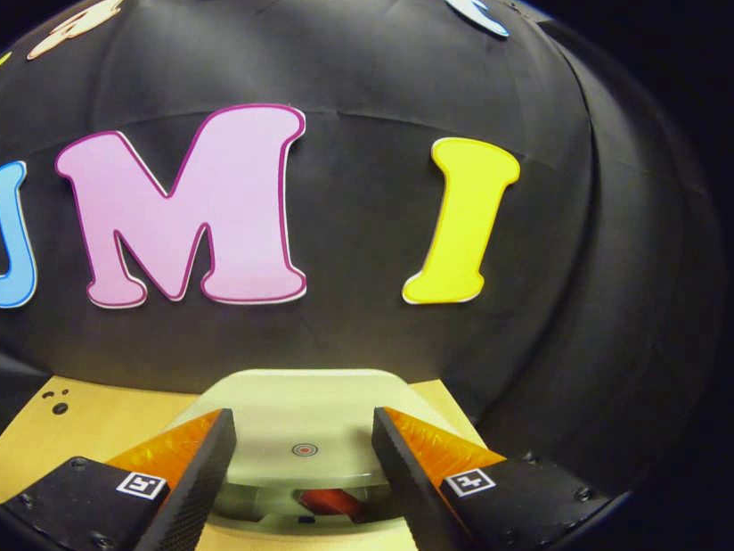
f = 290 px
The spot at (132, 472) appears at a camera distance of 4cm.
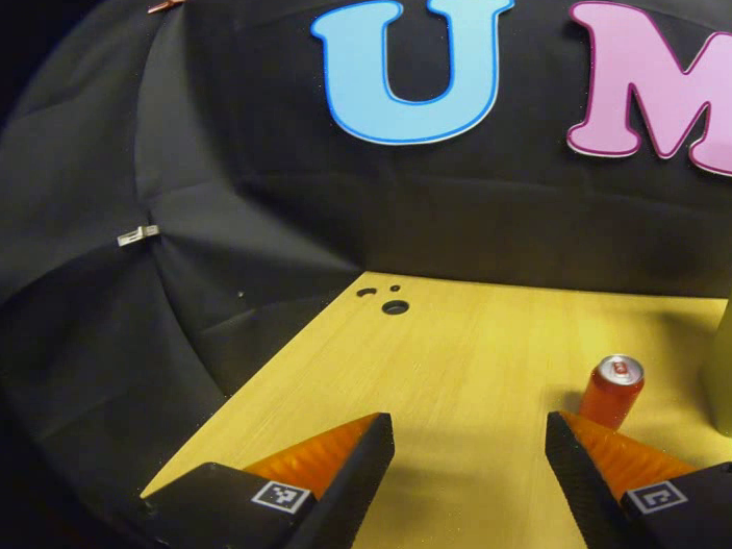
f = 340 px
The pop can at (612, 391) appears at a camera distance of 25cm.
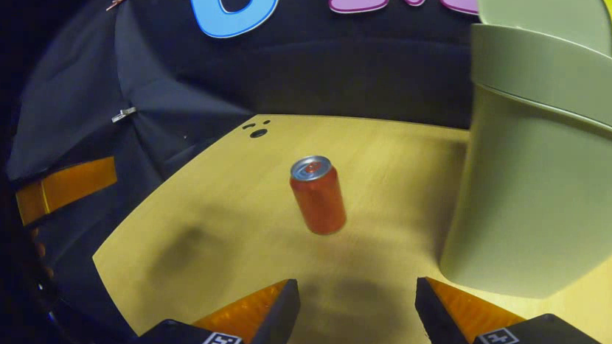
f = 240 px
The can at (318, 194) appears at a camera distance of 29cm.
